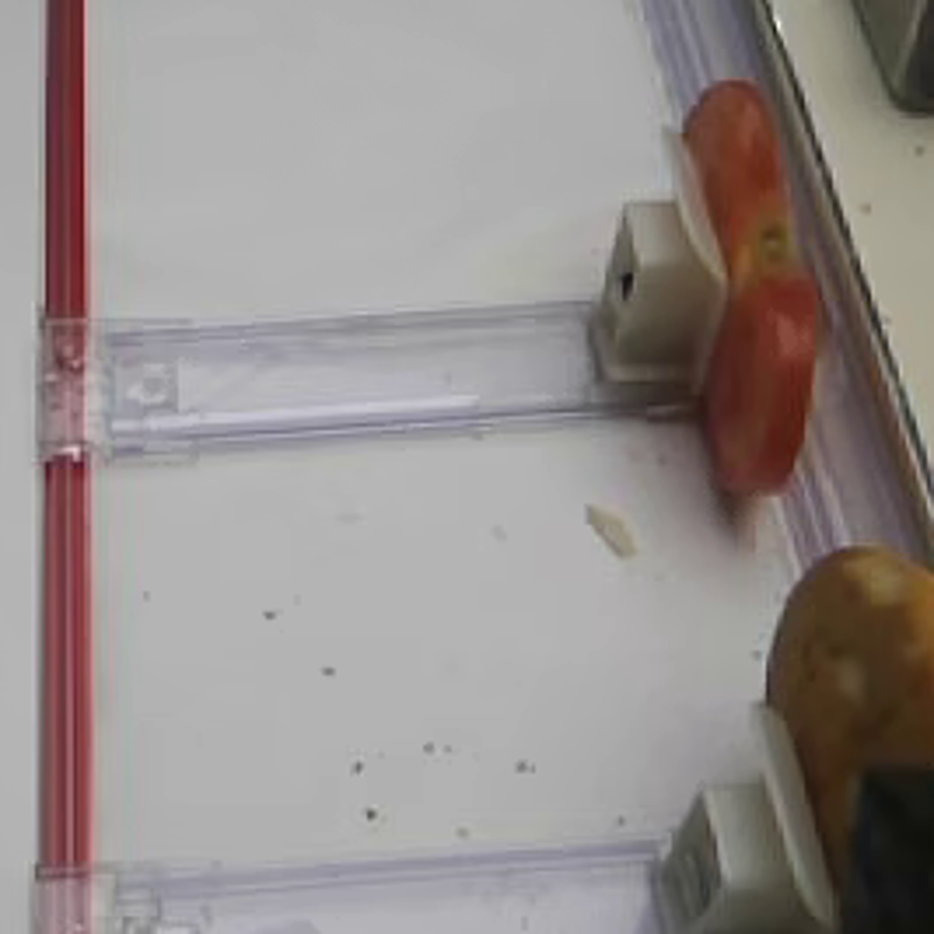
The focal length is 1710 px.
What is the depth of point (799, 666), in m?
0.303
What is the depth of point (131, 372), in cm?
41.2
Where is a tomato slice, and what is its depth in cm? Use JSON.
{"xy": [771, 327], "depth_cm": 34.6}
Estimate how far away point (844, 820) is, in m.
0.281
